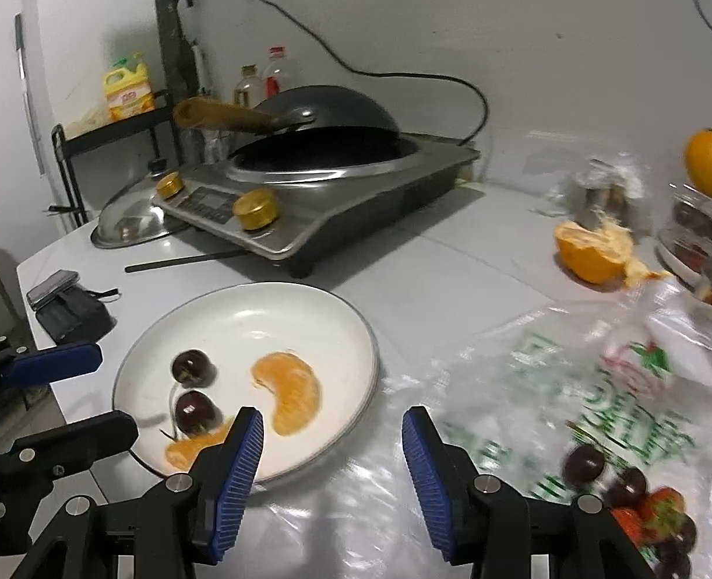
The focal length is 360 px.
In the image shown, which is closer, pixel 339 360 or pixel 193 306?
pixel 339 360

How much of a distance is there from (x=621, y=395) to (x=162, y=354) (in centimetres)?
35.3

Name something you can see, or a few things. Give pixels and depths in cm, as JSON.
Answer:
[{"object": "white plate", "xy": [291, 312], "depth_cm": 28.5}, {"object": "tilted wok", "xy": [325, 110], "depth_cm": 47.3}, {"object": "crinkled plastic bag", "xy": [513, 394], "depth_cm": 21.0}, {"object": "half-peeled orange", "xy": [594, 251], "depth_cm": 30.7}]

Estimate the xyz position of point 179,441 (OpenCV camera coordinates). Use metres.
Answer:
(-0.104, 0.089, 0.181)

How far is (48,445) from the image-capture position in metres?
0.084

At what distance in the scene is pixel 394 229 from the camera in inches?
17.86

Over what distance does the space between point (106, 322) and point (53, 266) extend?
34.2cm

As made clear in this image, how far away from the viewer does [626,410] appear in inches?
7.71

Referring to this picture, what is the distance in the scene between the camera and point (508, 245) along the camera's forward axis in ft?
1.360

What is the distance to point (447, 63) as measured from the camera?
0.547 meters

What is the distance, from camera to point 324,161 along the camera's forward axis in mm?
398

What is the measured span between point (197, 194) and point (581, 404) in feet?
1.506

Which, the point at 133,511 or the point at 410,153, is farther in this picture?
the point at 410,153

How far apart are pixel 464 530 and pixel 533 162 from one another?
0.633 meters

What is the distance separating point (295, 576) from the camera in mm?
134

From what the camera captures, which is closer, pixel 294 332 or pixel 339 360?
pixel 339 360

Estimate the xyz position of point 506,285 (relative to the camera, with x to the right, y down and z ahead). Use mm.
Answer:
(152, -6, 341)

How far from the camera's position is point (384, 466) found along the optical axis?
0.187m
